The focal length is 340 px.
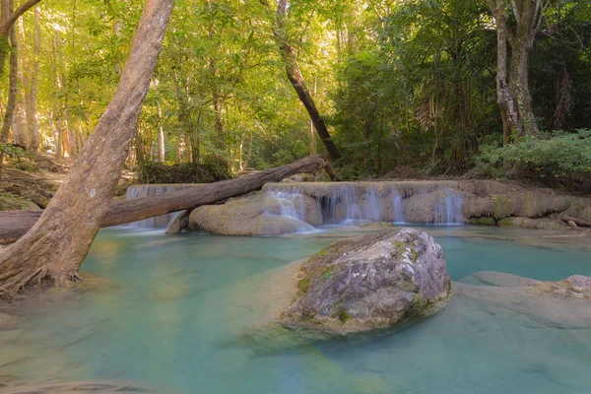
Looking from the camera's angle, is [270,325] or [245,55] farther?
[245,55]

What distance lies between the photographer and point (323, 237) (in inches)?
289

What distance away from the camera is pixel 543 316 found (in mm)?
2838

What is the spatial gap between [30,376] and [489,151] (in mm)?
11699

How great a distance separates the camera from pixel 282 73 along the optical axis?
1309 cm

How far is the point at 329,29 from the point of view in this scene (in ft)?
51.1

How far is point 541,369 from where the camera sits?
220 cm

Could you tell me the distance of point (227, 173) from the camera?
1409cm

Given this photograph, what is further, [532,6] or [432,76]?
[432,76]

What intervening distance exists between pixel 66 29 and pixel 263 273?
84.9ft

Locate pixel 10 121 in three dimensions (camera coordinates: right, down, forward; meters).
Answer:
(-7.81, -2.06, 9.39)

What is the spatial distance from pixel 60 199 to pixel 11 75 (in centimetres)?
957

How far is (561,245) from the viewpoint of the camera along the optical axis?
6020 mm

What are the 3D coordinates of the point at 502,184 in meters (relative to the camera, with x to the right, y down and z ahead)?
(5.49, -0.33, 9.07)

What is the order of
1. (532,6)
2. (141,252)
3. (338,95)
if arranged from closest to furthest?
(141,252) → (532,6) → (338,95)

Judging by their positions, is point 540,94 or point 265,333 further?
point 540,94

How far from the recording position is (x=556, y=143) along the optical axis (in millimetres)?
7406

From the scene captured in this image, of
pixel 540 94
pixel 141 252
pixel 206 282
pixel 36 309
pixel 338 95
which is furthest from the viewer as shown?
pixel 338 95

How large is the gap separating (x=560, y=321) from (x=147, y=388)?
3105mm

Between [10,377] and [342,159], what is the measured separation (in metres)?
15.0

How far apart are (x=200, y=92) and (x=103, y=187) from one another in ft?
28.5

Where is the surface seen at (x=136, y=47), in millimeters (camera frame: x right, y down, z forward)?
(-1924, -1805, 4145)

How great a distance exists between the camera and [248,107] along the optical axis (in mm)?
13422
